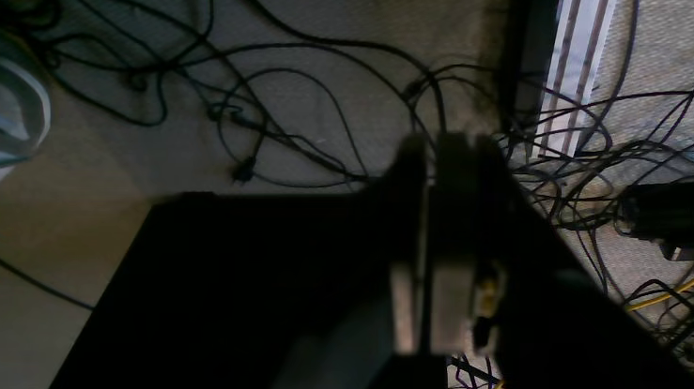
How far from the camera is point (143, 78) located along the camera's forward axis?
2.365ft

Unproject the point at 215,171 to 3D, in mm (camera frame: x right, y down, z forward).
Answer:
(-190, -35, 816)

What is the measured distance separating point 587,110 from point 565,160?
86 mm

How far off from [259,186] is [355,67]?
26.8cm

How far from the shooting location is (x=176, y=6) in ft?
2.110

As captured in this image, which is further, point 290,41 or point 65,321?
point 65,321

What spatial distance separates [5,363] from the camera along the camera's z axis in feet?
4.297

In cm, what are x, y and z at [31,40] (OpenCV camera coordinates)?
(-38.1, -19.0, 71.1)

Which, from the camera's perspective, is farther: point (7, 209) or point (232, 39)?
point (7, 209)

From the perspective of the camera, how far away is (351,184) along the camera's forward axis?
79.5 centimetres

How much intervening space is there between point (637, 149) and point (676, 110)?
78mm

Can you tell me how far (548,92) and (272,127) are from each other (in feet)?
1.238

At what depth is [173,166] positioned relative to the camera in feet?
2.701

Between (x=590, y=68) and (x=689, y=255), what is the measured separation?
407 mm

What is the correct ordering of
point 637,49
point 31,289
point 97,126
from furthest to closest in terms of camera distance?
point 31,289, point 97,126, point 637,49

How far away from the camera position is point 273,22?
2.082 feet

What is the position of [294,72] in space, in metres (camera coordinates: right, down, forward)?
(-0.062, -0.155, 0.676)

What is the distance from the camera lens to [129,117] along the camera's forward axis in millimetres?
773

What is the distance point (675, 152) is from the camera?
696 millimetres

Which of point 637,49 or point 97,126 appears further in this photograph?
point 97,126

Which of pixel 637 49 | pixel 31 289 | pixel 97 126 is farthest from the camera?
pixel 31 289

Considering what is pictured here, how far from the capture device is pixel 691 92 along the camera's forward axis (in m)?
0.627

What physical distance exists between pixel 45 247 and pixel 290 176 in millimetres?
505
